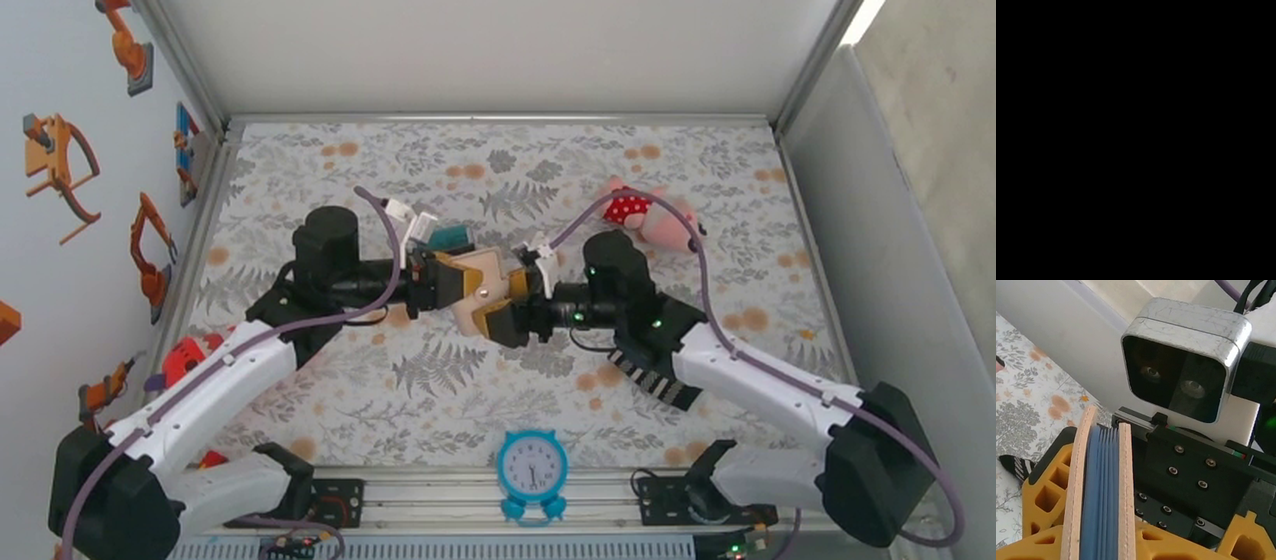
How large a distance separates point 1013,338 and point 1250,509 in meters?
0.653

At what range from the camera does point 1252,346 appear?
0.113 m

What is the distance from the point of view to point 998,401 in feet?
1.591

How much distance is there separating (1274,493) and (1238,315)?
0.241 ft

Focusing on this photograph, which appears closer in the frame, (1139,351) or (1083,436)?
(1083,436)

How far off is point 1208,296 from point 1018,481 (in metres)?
0.568

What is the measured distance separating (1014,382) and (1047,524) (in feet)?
1.574

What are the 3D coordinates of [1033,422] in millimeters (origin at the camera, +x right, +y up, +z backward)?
(-179, -5, -511)

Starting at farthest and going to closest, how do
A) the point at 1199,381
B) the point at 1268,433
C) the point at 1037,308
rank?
the point at 1037,308
the point at 1268,433
the point at 1199,381

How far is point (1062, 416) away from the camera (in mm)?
583

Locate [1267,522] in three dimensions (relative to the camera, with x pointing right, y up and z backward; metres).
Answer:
(0.050, -0.040, -0.123)

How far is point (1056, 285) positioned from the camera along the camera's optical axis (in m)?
0.724

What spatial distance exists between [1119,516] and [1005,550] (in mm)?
30

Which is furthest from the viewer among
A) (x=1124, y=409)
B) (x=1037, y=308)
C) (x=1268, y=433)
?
(x=1037, y=308)

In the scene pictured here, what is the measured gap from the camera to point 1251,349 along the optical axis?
0.112 metres

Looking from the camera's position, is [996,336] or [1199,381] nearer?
[1199,381]

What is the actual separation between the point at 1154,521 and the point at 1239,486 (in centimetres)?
5.8

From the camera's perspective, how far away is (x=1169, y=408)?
0.140m

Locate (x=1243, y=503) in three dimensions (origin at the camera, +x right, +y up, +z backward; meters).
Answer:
(0.043, -0.034, -0.128)

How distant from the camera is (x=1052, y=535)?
0.259 ft

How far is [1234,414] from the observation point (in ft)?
0.478

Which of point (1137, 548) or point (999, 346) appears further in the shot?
point (999, 346)

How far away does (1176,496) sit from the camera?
16.7 cm
